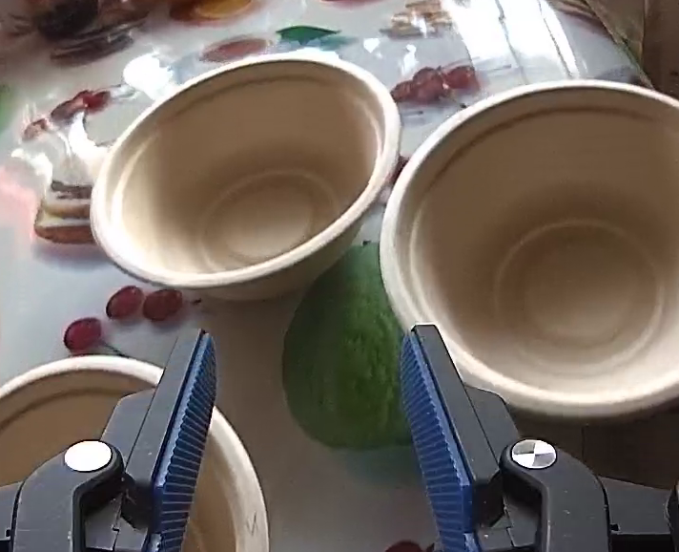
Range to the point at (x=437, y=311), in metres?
0.184 m
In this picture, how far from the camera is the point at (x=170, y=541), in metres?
0.076 m
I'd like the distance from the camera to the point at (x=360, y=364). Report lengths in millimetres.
222 mm
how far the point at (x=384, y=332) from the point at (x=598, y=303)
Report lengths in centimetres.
8.2 cm
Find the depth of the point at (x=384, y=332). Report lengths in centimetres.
22.8 cm
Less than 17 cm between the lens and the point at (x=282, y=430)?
no
